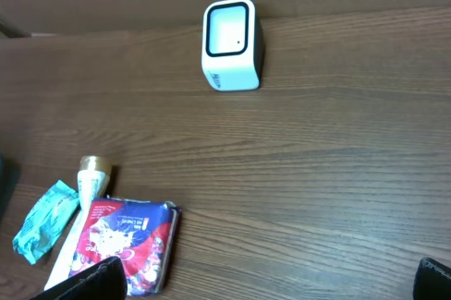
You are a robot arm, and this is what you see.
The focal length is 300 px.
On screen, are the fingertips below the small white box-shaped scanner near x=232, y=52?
yes
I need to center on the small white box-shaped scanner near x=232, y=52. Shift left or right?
left
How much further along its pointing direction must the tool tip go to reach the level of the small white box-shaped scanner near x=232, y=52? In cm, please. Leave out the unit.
42.4
